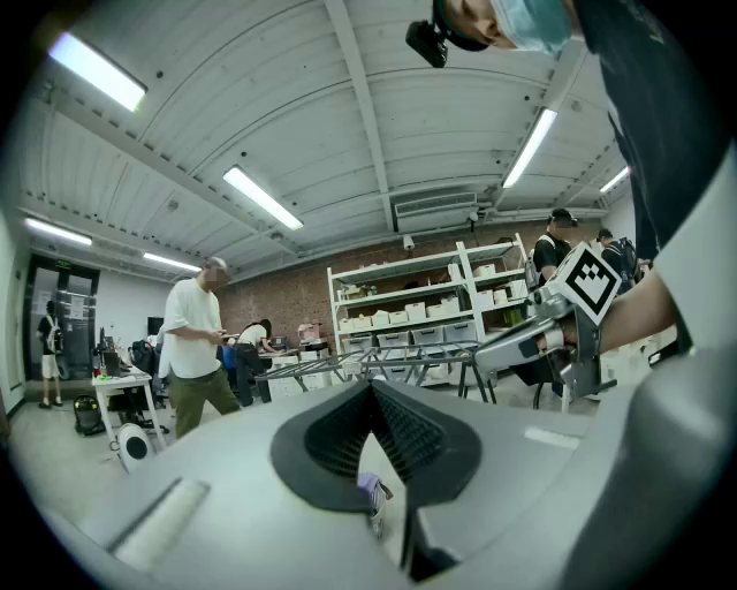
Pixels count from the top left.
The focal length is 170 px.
Query: Farther one, the point at 238,287 or the point at 350,279? Tell me briefly.
Result: Probably the point at 238,287.
Query: Farther one, the point at 420,280 or the point at 282,183? Tell me briefly.
Result: Probably the point at 420,280.
Query: Farther one, the point at 469,280 or the point at 485,255? Tell me briefly.
Result: Probably the point at 485,255.
